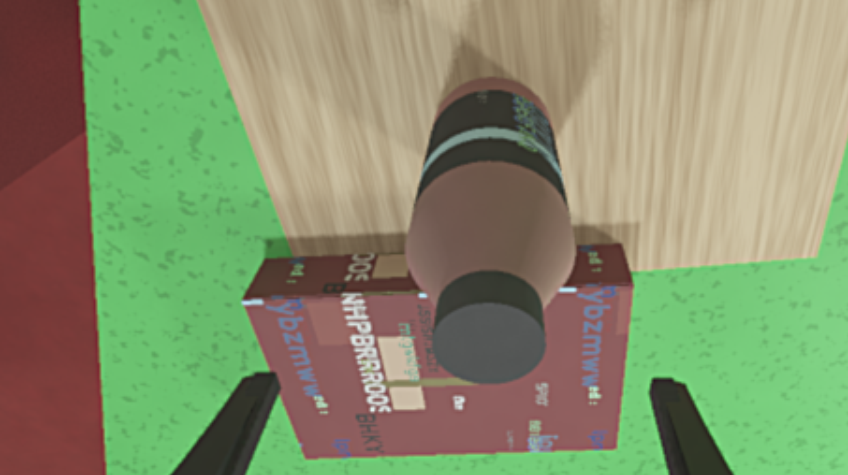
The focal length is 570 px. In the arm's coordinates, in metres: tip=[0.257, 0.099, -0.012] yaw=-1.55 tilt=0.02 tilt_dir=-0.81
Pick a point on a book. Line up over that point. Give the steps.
Book: at (394, 384)
Spot straight below the gripper: (464, 366)
Offset right in the picture ≈ -0.046 m
Offset up in the picture ≈ -0.121 m
Picture right, in the arm's axes = (cos(yaw), sin(yaw)) = (cos(-1.55), sin(-1.55)) = (0.021, -1.000)
Picture up, in the arm's axes = (-sin(yaw), cos(yaw)) = (1.000, 0.021)
Move = offset right × picture right + offset up × picture up = -0.046 × (0.021, -1.000) + (-0.121) × (1.000, 0.021) = (-0.122, 0.043) m
Target = tip + move = (0.257, 0.099) + (-0.122, 0.043) = (0.135, 0.142) m
Length of the move = √((-0.122)² + 0.043²) = 0.129 m
Lined up already (within 0.02 m)? 0.129 ≥ 0.02, so no
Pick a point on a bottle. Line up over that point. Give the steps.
Bottle: at (491, 230)
Spot straight below the gripper: (464, 366)
Offset right in the picture ≈ 0.007 m
Offset up in the picture ≈ 0.027 m
Picture right, in the arm's axes = (cos(yaw), sin(yaw)) = (cos(-1.55), sin(-1.55)) = (0.021, -1.000)
Picture up, in the arm's axes = (-sin(yaw), cos(yaw)) = (1.000, 0.021)
Move = offset right × picture right + offset up × picture up = 0.007 × (0.021, -1.000) + 0.027 × (1.000, 0.021) = (0.027, -0.006) m
Target = tip + move = (0.257, 0.099) + (0.027, -0.006) = (0.284, 0.093) m
Length of the move = √(0.027² + (-0.006)²) = 0.028 m
Lined up already (within 0.02 m)? 0.028 ≥ 0.02, so no
